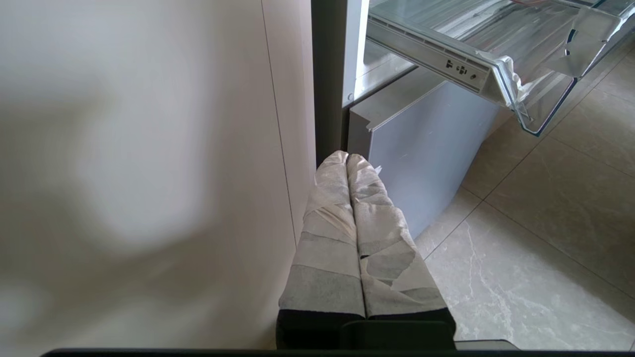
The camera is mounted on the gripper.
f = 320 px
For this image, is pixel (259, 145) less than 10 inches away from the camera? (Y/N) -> N
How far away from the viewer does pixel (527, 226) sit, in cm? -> Depth: 129.3 centimetres.
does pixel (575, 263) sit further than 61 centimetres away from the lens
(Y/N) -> Y
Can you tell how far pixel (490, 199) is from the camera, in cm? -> That's 137.0 centimetres.
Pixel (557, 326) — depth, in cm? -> 107.7 centimetres or so.
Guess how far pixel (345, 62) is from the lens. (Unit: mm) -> 450 millimetres or so.
